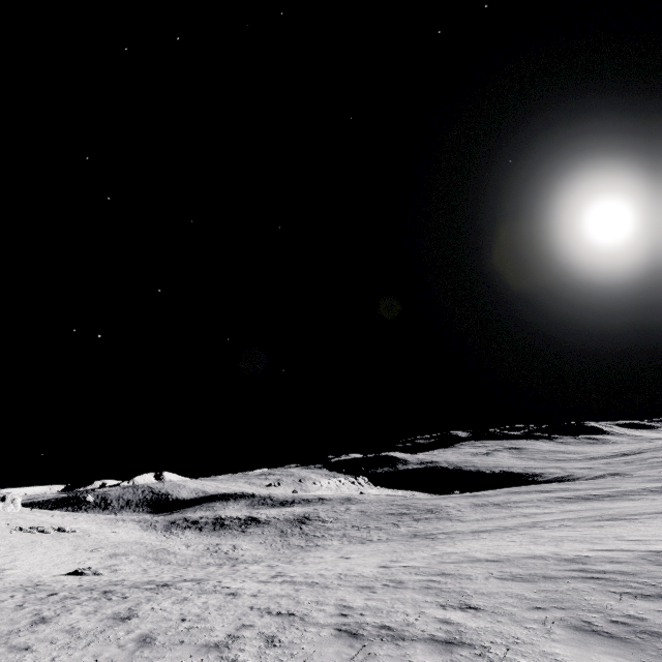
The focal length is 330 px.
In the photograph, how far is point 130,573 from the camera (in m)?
22.7

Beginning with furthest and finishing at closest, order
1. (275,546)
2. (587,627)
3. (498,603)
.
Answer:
(275,546)
(498,603)
(587,627)

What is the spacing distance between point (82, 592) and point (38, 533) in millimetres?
35603

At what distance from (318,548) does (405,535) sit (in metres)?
8.47

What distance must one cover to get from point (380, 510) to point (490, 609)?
52.7 meters

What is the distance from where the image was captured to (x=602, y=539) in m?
14.5

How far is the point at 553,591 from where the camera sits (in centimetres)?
781

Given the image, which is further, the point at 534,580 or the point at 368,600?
the point at 534,580

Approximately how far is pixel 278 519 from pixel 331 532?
15.9 m

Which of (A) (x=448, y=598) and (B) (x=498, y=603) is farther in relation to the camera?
(A) (x=448, y=598)

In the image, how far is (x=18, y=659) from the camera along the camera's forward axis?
5945mm

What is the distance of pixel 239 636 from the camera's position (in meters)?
6.25

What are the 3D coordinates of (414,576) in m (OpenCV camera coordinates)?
(2.75, 8.11, 10.92)

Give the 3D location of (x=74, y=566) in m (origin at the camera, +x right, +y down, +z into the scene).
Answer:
(-19.15, 17.61, 24.77)

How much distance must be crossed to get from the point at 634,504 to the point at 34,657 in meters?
51.4

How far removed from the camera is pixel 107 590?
42.5ft

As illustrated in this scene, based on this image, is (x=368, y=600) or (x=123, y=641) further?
(x=368, y=600)

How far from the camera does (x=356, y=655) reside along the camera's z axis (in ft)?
17.4

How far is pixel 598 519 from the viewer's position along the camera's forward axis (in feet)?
72.8

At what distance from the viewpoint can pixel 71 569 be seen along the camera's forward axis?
23641mm

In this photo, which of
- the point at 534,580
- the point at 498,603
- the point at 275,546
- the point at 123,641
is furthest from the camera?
the point at 275,546

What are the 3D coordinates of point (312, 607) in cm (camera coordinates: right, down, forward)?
(-44, 671, 803)

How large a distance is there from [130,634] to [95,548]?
35.1 m
